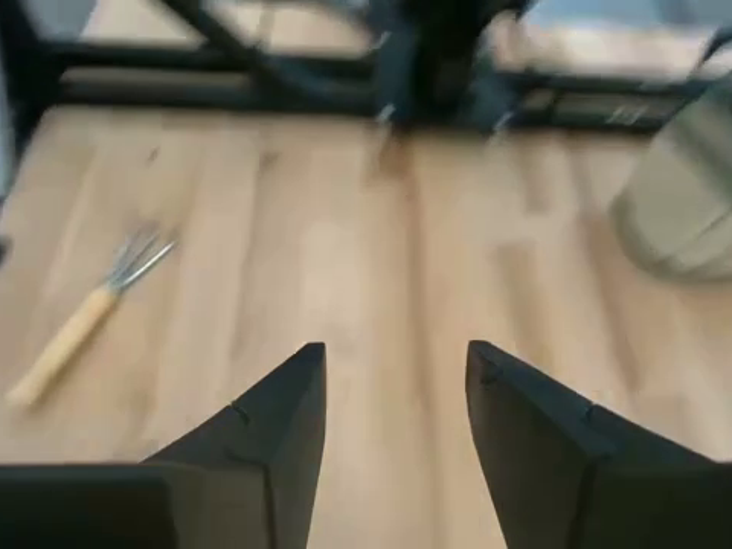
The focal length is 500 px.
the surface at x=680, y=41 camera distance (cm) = 58.3
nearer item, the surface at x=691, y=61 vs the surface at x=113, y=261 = surface at x=113, y=261
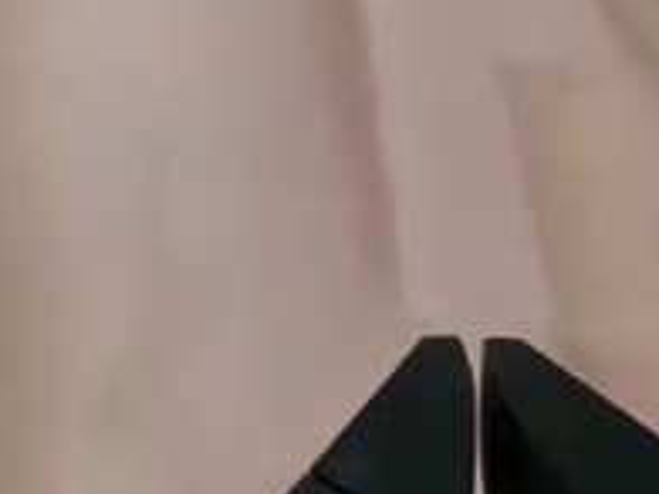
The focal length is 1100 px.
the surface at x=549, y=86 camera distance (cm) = 36.5
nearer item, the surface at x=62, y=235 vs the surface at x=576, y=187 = surface at x=62, y=235
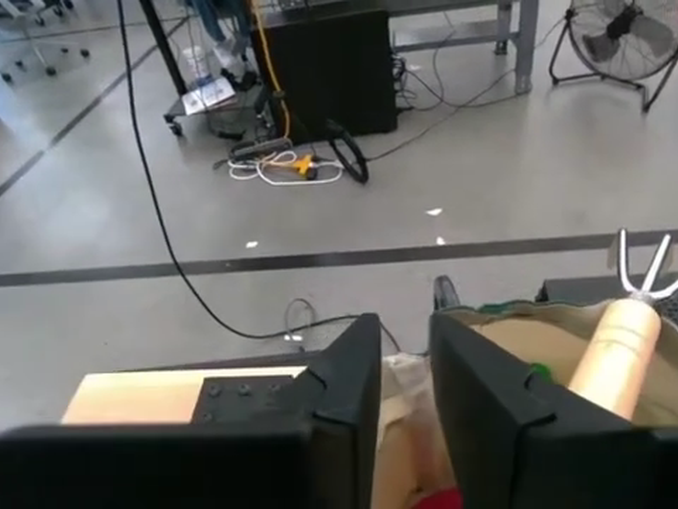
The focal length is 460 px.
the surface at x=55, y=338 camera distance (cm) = 167.0
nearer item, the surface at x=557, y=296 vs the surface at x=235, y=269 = surface at x=557, y=296
